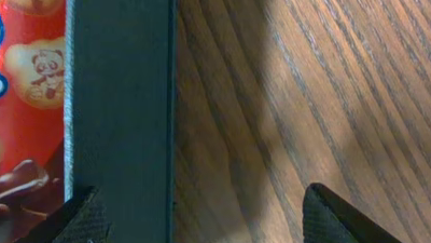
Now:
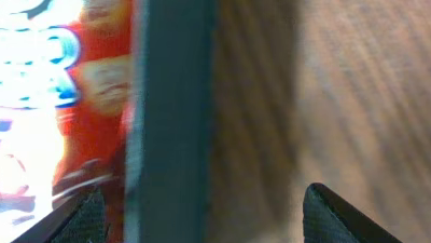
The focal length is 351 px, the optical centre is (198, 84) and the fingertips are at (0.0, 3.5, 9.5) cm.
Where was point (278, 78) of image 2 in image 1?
[246, 63]
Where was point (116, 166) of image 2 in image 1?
[55, 168]
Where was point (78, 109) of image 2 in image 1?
[2, 103]
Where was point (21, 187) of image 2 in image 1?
out of view
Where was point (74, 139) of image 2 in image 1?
[1, 138]
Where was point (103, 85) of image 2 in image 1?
[36, 73]
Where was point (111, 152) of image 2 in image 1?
[49, 152]
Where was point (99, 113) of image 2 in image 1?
[32, 107]
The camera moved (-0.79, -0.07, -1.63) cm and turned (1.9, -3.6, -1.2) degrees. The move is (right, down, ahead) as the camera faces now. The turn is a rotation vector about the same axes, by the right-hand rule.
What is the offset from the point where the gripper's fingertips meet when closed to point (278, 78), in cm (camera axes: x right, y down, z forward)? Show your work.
In image 1: (246, 63)
Lens distortion: small
With the camera's turn undone = (246, 63) rotated by (-1.9, 3.6, 1.2) degrees = (269, 76)
Disparity in x = 269 - 278 = -9 px, too small to triangulate
Estimated depth ≈ 17.2 cm
Right of the camera = (x - centre x) × depth / focal length = (278 - 198) × 17.2 / 351 = 3.9 cm
Down from the camera = (y - centre y) × depth / focal length = (78 - 84) × 17.2 / 351 = -0.3 cm
From the fingertips = (right, down, depth) - fingertips = (3.9, -0.3, 17.2) - (0.0, 3.5, 9.5) = (3.9, -3.8, 7.7) cm
Between the fingers? no
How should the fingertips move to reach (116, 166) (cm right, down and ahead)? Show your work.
In image 1: (55, 168)
Lens distortion: small
With the camera's turn undone = (55, 168) rotated by (-1.9, 3.6, 1.2) degrees = (77, 176)
Disparity in x = 77 - 116 = -39 px
Pixels from centre = 77 - 198 = -121 px
Depth = (focal length × move right - pixels from centre × move ahead) / disparity = (351 × (-0.79) - (-121) × (-1.63)) / (-39) = (-277.29 - 197.23) / (-39) = -474.52 / (-39) = 12.2 cm
Right of the camera = (x - centre x) × depth / focal length = (116 - 198) × 12.2 / 351 = -2.9 cm
Down from the camera = (y - centre y) × depth / focal length = (166 - 84) × 12.2 / 351 = 2.9 cm
From the fingertips = (right, down, depth) - fingertips = (-2.9, 2.9, 12.2) - (0.0, 3.5, 9.5) = (-2.9, -0.6, 2.7) cm
Between the fingers? no
